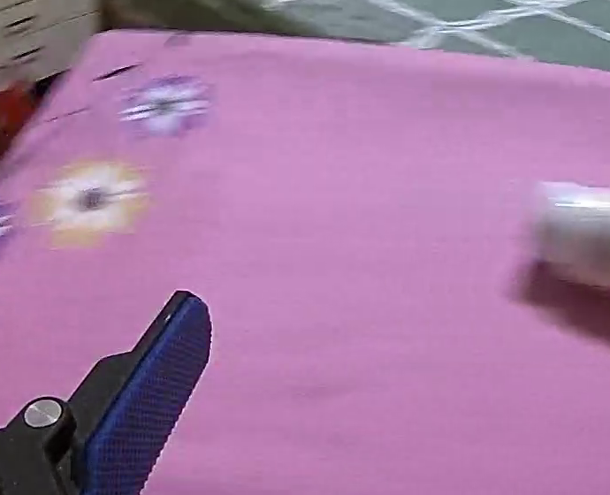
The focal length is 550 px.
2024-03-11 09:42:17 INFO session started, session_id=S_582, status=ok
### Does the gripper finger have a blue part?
Yes, it does

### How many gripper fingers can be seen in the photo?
Just one

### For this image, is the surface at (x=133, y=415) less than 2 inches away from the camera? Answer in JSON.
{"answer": false}

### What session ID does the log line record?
The log line records the session ID S_582.

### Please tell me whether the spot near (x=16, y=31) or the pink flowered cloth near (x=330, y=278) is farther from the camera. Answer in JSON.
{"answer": "spot near (x=16, y=31)"}

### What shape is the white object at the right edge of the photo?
It looks roughly cylindrical.

